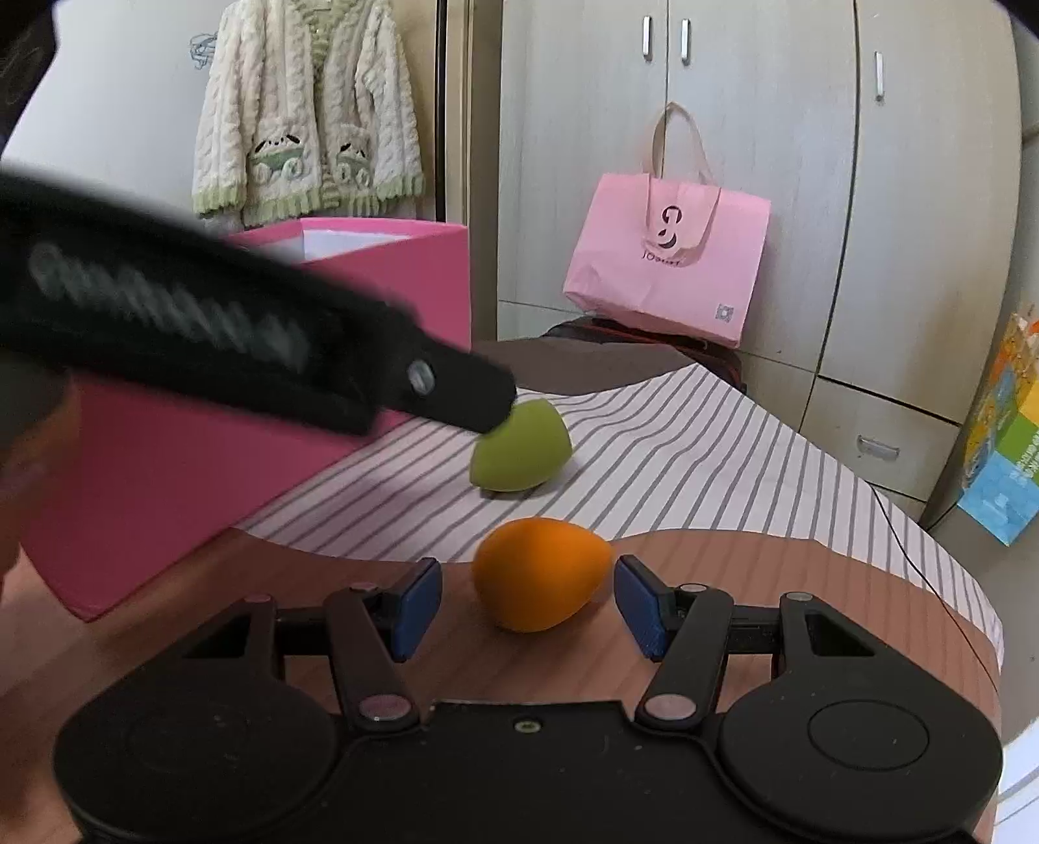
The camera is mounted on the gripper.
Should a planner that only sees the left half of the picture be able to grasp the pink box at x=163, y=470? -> Yes.
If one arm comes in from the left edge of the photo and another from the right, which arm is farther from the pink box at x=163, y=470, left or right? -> Right.
